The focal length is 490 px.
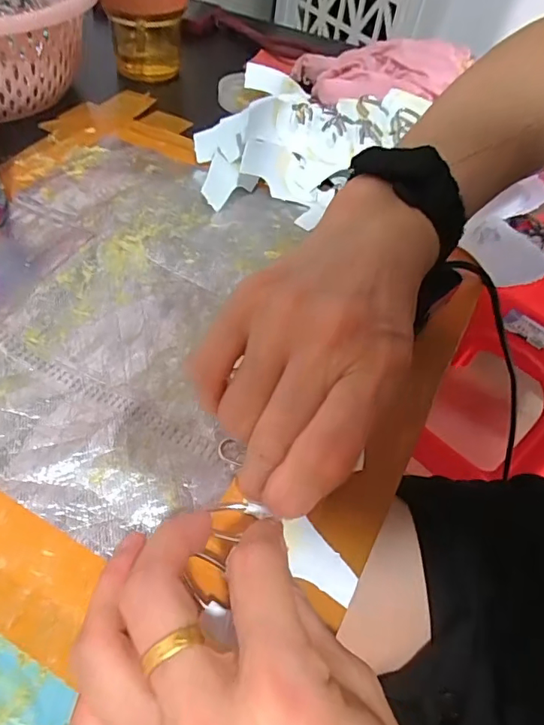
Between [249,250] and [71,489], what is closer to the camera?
[71,489]

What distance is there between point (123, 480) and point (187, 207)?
0.723 ft

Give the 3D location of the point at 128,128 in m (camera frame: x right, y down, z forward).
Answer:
(-0.127, -0.203, 0.427)

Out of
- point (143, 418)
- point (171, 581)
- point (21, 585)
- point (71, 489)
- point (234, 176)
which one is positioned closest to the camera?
point (171, 581)

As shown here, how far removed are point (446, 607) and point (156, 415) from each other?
251 millimetres

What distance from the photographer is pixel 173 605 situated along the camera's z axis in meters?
0.141

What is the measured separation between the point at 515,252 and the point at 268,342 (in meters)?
0.257

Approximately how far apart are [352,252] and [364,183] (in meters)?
0.042

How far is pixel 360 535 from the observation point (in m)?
0.217

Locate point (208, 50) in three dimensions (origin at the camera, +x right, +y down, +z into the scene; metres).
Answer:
(-0.076, -0.357, 0.574)

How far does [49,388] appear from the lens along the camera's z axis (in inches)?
9.61

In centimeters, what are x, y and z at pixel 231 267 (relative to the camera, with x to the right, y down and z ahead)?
(-2.8, -6.2, 32.3)

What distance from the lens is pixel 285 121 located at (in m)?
0.384

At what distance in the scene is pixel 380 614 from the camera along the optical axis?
33.4 centimetres

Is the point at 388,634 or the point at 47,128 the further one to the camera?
the point at 47,128

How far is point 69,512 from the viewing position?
0.665 ft

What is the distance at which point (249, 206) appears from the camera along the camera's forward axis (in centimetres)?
37.2

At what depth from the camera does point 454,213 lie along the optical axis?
23.3 centimetres

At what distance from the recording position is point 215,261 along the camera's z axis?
0.324 m

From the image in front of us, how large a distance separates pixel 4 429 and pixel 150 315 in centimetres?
10.6

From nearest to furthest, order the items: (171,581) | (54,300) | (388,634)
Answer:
1. (171,581)
2. (54,300)
3. (388,634)

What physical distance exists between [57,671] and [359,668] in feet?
0.352

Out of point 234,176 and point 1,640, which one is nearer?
point 1,640
